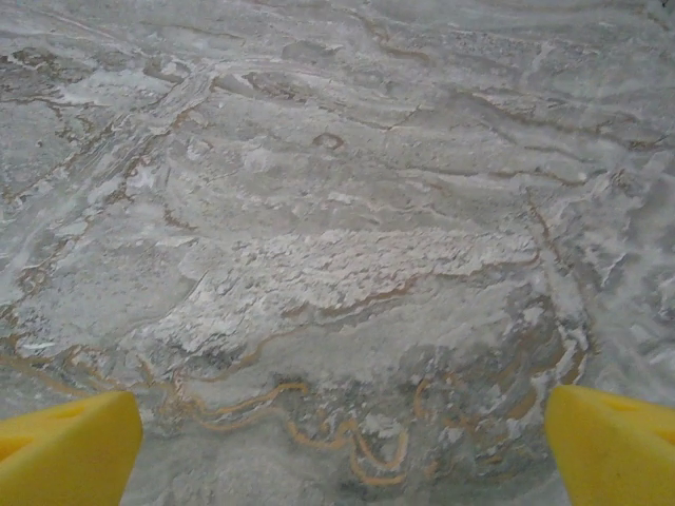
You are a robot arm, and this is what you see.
is the spot at <236, 469> nearer to camera compared to the spot at <555, 178>
A) No B) Yes
B) Yes
How far does the camera sit from the spot at <412, 88>?
A) 120 millimetres B) 230 millimetres
B) 230 millimetres
If I'm looking through this camera, how far away is the spot at <597, 90>?
A) 1088 millimetres B) 655 millimetres C) 238 millimetres D) 395 millimetres
C) 238 millimetres
What's the depth to the spot at <187, 85>?
A) 124 millimetres B) 220 millimetres C) 70 millimetres D) 39 millimetres
B) 220 millimetres
Depth reading at the spot at <476, 459>?
A) 65 millimetres B) 257 millimetres C) 129 millimetres
C) 129 millimetres
How far into the scene is the spot at <300, 333>, counting from the camera?
A) 98 millimetres B) 148 millimetres
B) 148 millimetres
